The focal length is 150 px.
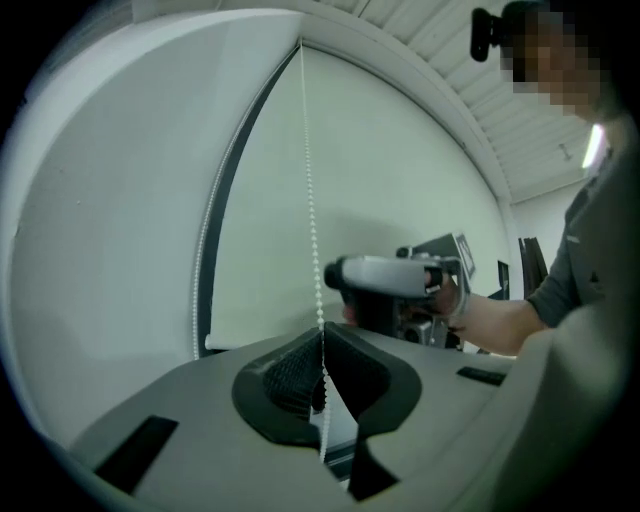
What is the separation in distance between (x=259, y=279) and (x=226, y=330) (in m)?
0.089

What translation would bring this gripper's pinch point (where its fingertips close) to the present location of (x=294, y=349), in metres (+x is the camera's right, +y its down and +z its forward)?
(-0.021, -0.004, -0.039)

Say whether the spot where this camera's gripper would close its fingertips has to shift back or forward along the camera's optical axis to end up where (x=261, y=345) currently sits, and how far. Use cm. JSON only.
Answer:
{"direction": "back", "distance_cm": 3.8}

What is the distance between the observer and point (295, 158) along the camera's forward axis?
0.257 m

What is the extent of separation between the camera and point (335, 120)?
0.314m

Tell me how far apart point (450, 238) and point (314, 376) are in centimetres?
19.1

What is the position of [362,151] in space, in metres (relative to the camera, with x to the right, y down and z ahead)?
(0.108, -0.254, 0.321)

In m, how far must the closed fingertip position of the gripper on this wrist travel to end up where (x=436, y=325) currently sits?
0.118

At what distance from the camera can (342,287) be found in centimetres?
11.8

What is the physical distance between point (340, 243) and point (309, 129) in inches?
10.63

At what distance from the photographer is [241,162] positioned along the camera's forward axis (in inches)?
8.83

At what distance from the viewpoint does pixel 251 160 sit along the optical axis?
0.231m

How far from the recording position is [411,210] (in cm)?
34.3

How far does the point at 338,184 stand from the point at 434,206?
1.127 feet

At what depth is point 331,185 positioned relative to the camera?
0.895 feet

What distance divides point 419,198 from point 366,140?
0.218 m

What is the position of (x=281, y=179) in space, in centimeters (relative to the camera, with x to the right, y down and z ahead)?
(-6.5, -13.1, 24.2)

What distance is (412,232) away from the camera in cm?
33.0

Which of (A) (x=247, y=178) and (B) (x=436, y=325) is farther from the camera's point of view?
(A) (x=247, y=178)

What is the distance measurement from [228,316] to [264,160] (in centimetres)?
26.4

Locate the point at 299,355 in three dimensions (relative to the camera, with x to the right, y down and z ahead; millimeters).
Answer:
(-10, 55, 73)

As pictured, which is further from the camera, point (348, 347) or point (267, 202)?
point (267, 202)

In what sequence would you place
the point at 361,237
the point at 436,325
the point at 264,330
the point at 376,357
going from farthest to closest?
the point at 361,237 > the point at 264,330 > the point at 436,325 > the point at 376,357

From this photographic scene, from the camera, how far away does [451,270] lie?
12.4 centimetres

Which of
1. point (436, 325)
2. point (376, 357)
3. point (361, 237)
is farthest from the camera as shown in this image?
point (361, 237)

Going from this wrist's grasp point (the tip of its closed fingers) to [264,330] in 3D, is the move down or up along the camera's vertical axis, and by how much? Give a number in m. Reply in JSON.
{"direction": "down", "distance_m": 0.057}
